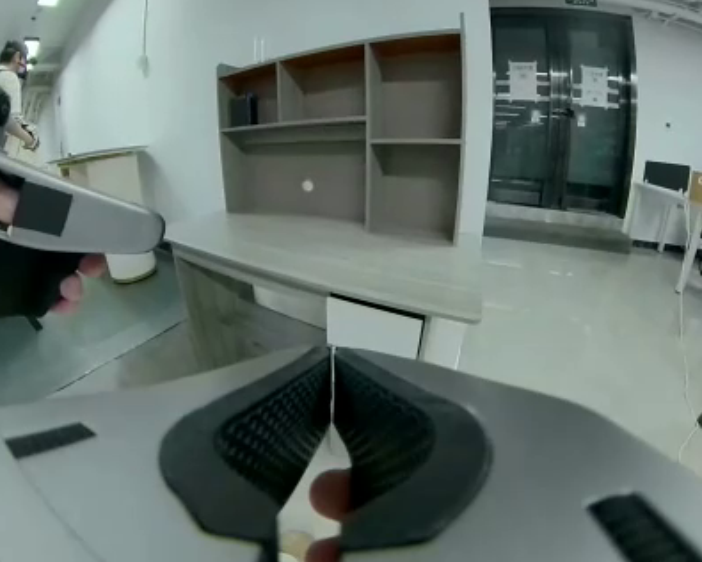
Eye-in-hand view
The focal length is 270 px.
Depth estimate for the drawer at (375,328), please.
543mm
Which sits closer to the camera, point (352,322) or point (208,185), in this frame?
Point (352,322)
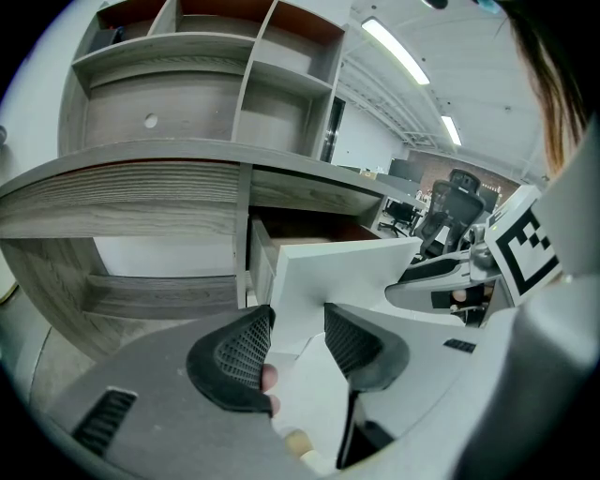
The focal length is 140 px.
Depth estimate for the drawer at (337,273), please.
106mm
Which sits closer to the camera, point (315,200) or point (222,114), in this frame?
Point (315,200)
